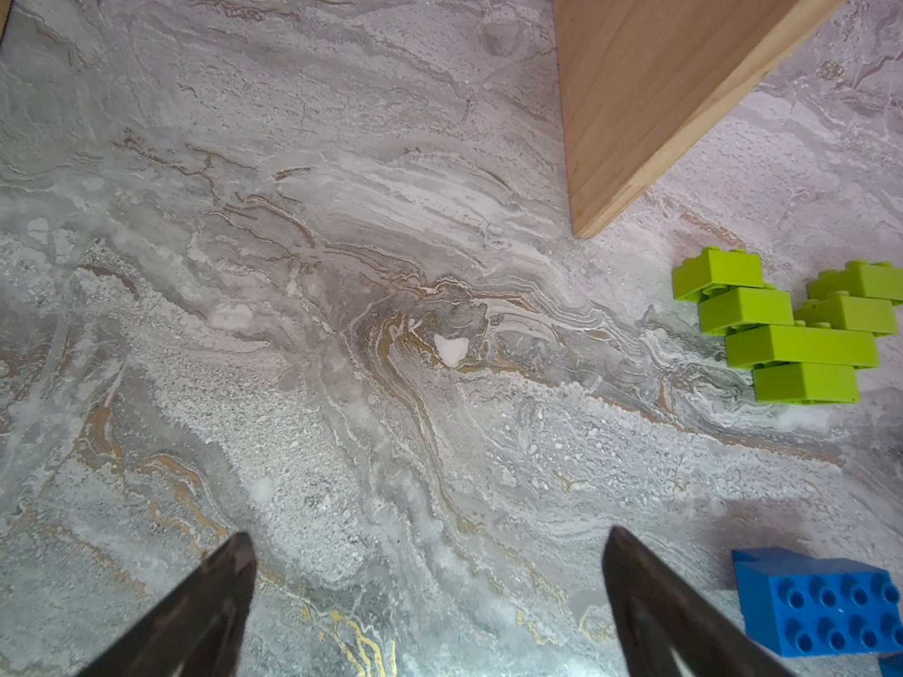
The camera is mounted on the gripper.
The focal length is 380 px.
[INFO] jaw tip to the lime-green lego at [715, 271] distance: 0.22 m.
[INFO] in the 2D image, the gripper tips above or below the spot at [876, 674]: Above.
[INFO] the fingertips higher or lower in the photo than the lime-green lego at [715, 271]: Lower.
